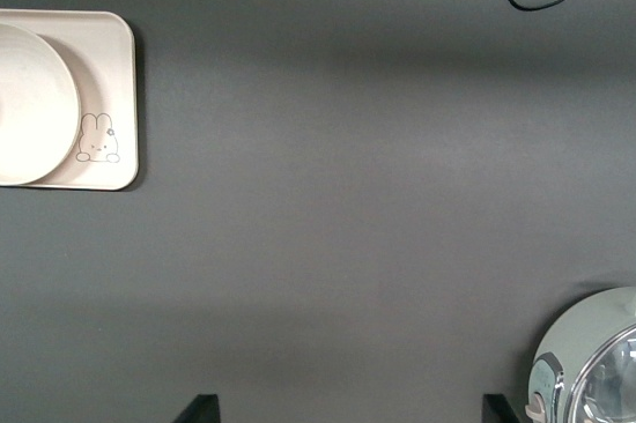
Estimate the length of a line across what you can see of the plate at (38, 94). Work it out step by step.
Actual size: about 17.6 cm
Opposite edges: (39, 37), (39, 177)
Size in the image = 177 - 37 = 140 px
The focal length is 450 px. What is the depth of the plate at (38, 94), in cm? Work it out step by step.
Depth = focal length * actual size / size in the image = 450 * 17.6 / 140 = 56.6 cm
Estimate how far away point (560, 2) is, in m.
0.535
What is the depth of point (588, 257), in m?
0.570
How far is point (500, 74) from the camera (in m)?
0.549
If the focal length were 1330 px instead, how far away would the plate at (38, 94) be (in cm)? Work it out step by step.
Depth = focal length * actual size / size in the image = 1330 * 17.6 / 140 = 167.2 cm
